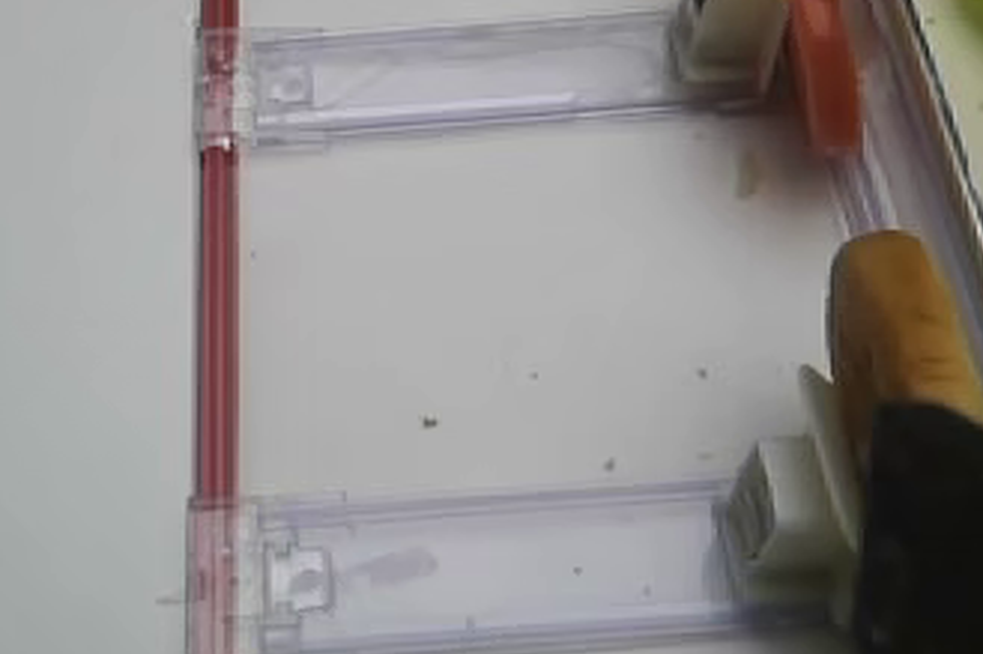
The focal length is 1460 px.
the red strip at (x=213, y=123) offset left or right of the jaws = left by 3 centimetres
forward reach from the gripper tips to the red strip at (x=213, y=123) = 24 centimetres
